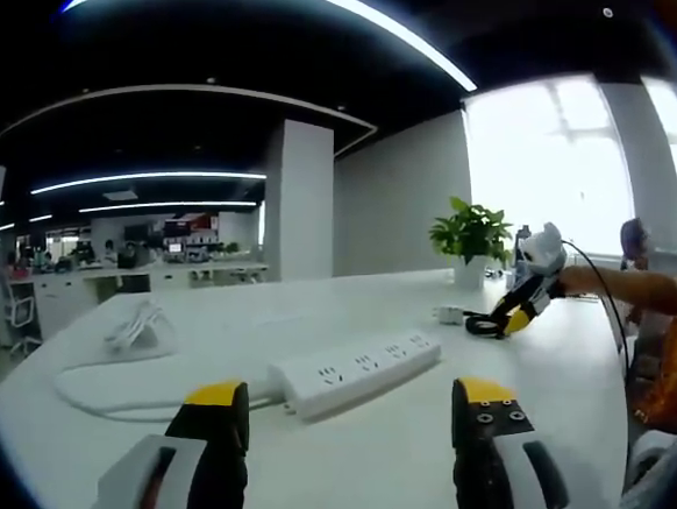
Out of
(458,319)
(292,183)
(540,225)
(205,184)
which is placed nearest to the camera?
(458,319)

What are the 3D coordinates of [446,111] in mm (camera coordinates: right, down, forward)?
(1250, -1720, 2366)

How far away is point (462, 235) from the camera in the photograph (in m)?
0.899

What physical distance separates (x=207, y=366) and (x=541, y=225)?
8.247ft

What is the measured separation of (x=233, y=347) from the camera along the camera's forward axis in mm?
335

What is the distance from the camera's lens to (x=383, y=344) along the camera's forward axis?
0.281 metres

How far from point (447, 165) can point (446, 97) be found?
92.0 cm

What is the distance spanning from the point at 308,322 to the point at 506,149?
8.380 feet

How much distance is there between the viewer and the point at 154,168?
3560 millimetres

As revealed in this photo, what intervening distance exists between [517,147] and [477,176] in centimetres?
57.2

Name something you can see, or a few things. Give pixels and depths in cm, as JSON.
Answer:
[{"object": "desk", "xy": [344, 466], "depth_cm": 12.5}]

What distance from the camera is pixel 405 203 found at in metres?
2.953

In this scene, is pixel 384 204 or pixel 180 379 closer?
pixel 180 379

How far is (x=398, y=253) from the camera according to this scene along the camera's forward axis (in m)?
3.072

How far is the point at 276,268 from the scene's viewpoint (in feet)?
10.600

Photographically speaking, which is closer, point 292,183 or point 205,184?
point 292,183

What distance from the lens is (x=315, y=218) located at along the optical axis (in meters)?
3.345

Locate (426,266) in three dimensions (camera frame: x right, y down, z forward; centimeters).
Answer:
(101.6, 12.7, 273.0)
